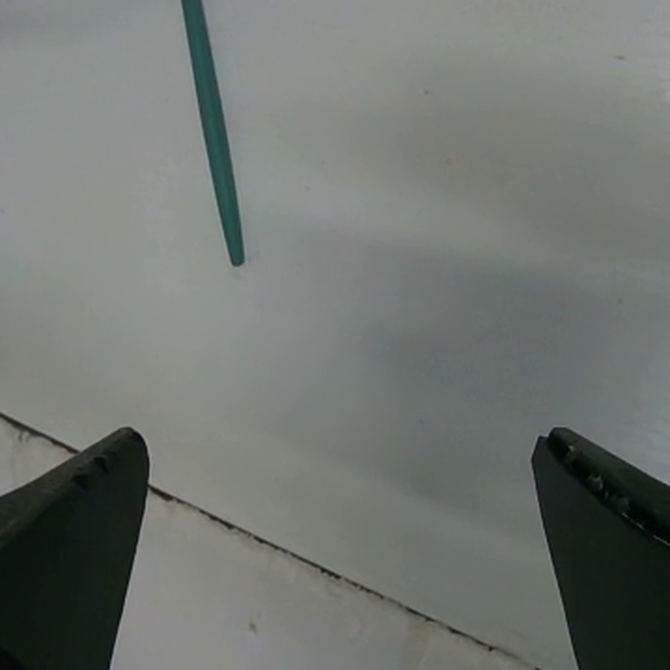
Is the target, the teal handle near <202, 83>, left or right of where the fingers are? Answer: left
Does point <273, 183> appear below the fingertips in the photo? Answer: no
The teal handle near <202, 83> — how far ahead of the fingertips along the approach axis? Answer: 176 mm
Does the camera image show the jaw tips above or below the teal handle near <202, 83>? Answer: below
